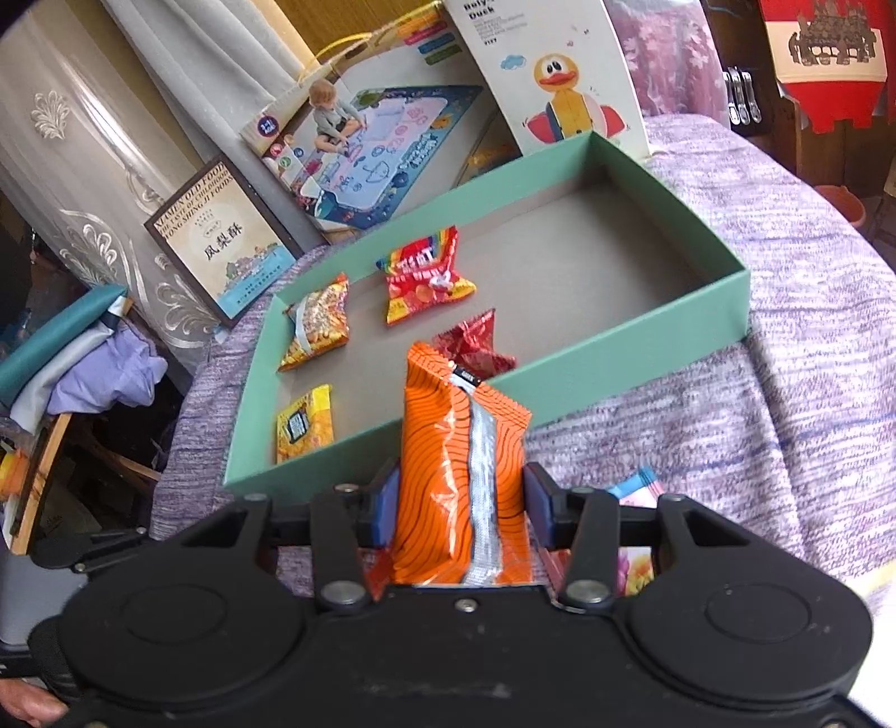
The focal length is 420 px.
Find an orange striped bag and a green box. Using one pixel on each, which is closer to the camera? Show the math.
Orange striped bag: pixel (462, 509), depth ≈ 11.1 cm
Green box: pixel (651, 322), depth ≈ 19.4 cm
Compare the depths: 11.1 < 19.4
Closer: orange striped bag
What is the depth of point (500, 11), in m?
0.269
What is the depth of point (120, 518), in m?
1.287
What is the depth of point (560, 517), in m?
0.093
